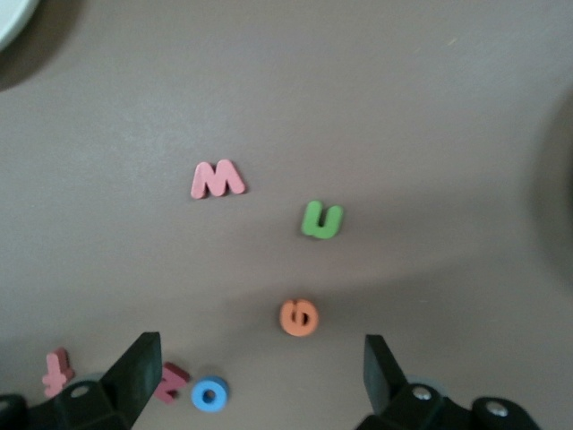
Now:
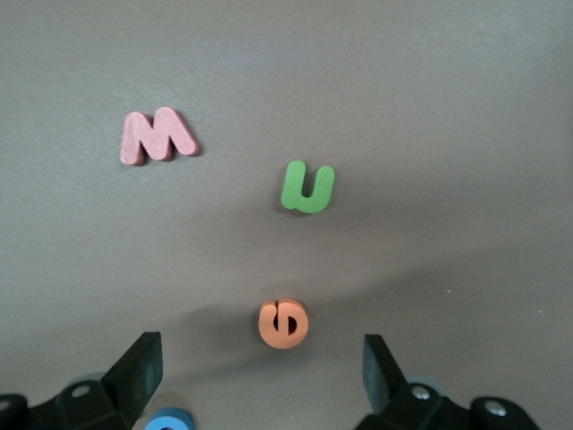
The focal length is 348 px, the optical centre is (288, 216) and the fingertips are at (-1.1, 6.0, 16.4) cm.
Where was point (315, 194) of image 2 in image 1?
[327, 225]
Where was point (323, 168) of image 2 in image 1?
[334, 207]
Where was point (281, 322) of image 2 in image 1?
[297, 316]
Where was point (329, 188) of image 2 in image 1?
[338, 222]
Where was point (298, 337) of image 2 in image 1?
[310, 328]
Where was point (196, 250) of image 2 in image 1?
[238, 260]
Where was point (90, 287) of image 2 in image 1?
[159, 282]
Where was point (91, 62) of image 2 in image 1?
[174, 125]
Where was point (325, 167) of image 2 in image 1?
[335, 207]
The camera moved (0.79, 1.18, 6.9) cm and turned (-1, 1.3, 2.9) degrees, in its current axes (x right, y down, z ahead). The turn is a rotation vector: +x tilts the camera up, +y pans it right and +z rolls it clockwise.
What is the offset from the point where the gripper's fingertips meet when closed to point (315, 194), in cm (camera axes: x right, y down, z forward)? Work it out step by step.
Same point in image 1: (327, 225)
Lens distortion: small
With the camera's turn undone = (327, 225) rotated by (1, -1.3, -2.9) degrees = (319, 217)
Disparity in y = 217 - 194 = 23 px
Pixels from centre = 217 - 216 = 1 px
Depth = (focal length × move down - pixels from centre × move ahead) / disparity = (348 × 1.18 - 1 × 6.9) / 23 = (410.64 - 6.9) / 23 = 403.74 / 23 = 17.6 cm
Right of the camera = (x - centre x) × depth / focal length = (315 - 288) × 17.6 / 348 = 1.4 cm
Down from the camera = (y - centre y) × depth / focal length = (194 - 216) × 17.6 / 348 = -1.1 cm
Offset = (right, down, depth) - fingertips = (1.4, -1.1, 17.6) - (-1.1, 6.0, 16.4) = (2.5, -7.1, 1.2) cm
Is that point where the fingertips would close? no
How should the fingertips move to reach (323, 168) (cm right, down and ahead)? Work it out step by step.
Same point in image 1: (334, 207)
Lens distortion: small
With the camera's turn undone = (334, 207) rotated by (1, -1.3, -2.9) degrees = (325, 199)
Disparity in y = 199 - 168 = 31 px
Pixels from centre = 199 - 216 = -17 px
Depth = (focal length × move down - pixels from centre × move ahead) / disparity = (348 × 1.18 - (-17) × 6.9) / 31 = (410.64 - (-117.3)) / 31 = 527.94 / 31 = 17.0 cm
Right of the camera = (x - centre x) × depth / focal length = (323 - 288) × 17.0 / 348 = 1.7 cm
Down from the camera = (y - centre y) × depth / focal length = (168 - 216) × 17.0 / 348 = -2.3 cm
Offset = (right, down, depth) - fingertips = (1.7, -2.3, 17.0) - (-1.1, 6.0, 16.4) = (2.8, -8.3, 0.6) cm
Is that point where the fingertips would close? no
